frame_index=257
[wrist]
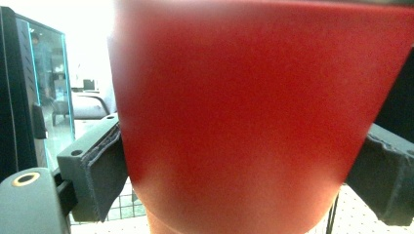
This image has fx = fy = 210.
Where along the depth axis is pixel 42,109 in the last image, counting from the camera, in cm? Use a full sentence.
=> The camera sees pixel 42,109 in the last image at a depth of 119.3 cm.
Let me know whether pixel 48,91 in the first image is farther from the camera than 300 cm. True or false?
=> False
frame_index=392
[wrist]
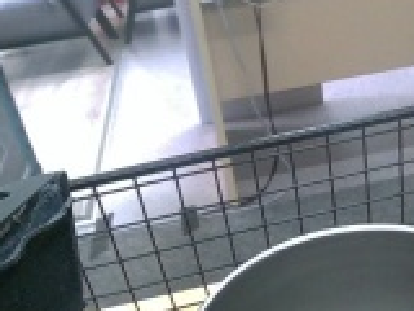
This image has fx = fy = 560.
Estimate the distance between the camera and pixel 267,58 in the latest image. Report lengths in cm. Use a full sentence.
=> Seen from the camera, pixel 267,58 in the latest image lies at a depth of 147.3 cm.
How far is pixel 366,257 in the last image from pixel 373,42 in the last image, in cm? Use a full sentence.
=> Between pixel 366,257 in the last image and pixel 373,42 in the last image, the distance is 142.8 cm.
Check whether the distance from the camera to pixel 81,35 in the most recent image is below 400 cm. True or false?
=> True
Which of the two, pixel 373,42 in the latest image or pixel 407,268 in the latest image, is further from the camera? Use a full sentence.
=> Comparing pixel 407,268 in the latest image and pixel 373,42 in the latest image, the more distant object is pixel 373,42 in the latest image.
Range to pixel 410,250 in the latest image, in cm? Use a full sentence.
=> Pixel 410,250 in the latest image lies at roughly 15.5 cm from the camera.
